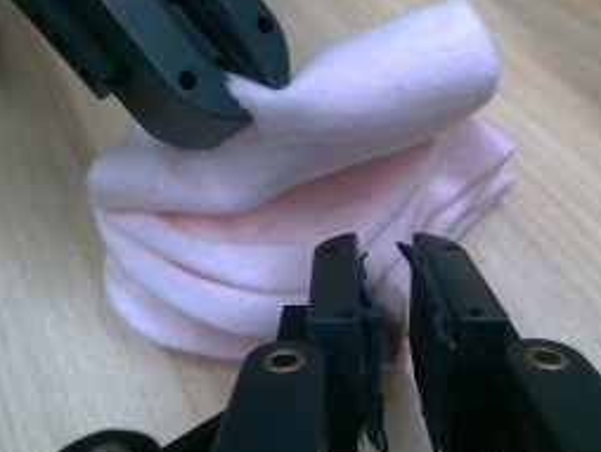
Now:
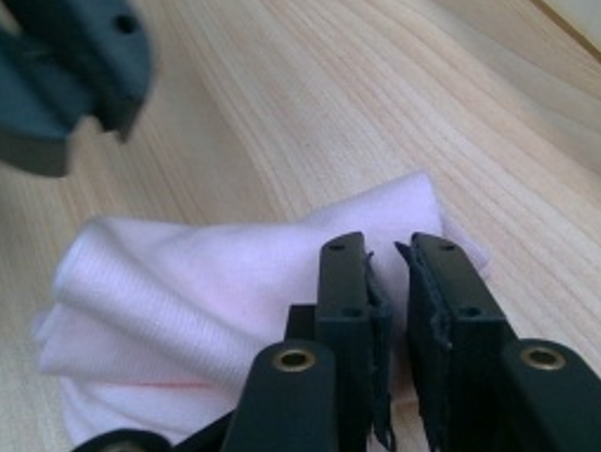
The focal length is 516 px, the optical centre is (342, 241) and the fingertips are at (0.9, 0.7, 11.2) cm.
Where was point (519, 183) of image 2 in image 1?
[515, 107]
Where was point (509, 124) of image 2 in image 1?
[507, 50]
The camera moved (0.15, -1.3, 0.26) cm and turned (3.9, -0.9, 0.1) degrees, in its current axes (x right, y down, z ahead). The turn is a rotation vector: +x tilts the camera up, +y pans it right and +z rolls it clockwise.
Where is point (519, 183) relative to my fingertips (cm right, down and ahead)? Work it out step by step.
Match in image 1: (515, 107)
Lens distortion: small
Corrected for the turn = (515, 107) rotated by (-3.9, 0.9, -0.1) degrees = (521, 143)
Disparity in y = 143 - 183 = -40 px
Pixels from centre = 143 - 241 = -98 px
Depth = (focal length * move down - pixels from centre * move ahead) / disparity = (516 * (-1.3) - (-98) * 0.26) / (-40) = (-670.8 - (-25.48)) / (-40) = -645.32 / (-40) = 16.1 cm
Right of the camera = (x - centre x) * depth / focal length = (519 - 342) * 16.1 / 516 = 5.5 cm
Down from the camera = (y - centre y) * depth / focal length = (183 - 241) * 16.1 / 516 = -1.8 cm
Offset = (right, down, depth) - fingertips = (5.5, -1.8, 16.1) - (0.9, 0.7, 11.2) = (4.6, -2.5, 4.9) cm
Would closing now pinch that exact spot? no
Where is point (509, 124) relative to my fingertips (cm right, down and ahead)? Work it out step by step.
Match in image 1: (507, 50)
Lens distortion: small
Corrected for the turn = (507, 50) rotated by (-3.9, 0.9, -0.1) degrees = (512, 88)
Disparity in y = 88 - 124 = -36 px
Pixels from centre = 88 - 241 = -153 px
Depth = (focal length * move down - pixels from centre * move ahead) / disparity = (516 * (-1.3) - (-153) * 0.26) / (-36) = (-670.8 - (-39.78)) / (-36) = -631.02 / (-36) = 17.5 cm
Right of the camera = (x - centre x) * depth / focal length = (509 - 342) * 17.5 / 516 = 5.7 cm
Down from the camera = (y - centre y) * depth / focal length = (124 - 241) * 17.5 / 516 = -4.0 cm
Offset = (right, down, depth) - fingertips = (5.7, -4.0, 17.5) - (0.9, 0.7, 11.2) = (4.8, -4.7, 6.3) cm
Would closing now pinch that exact spot? no
